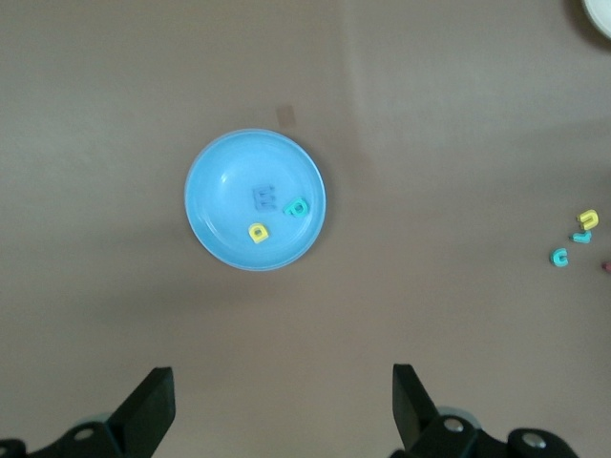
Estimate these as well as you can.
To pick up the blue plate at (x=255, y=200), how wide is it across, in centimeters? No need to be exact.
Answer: 20 centimeters
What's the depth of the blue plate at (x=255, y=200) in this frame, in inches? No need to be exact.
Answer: 21 inches
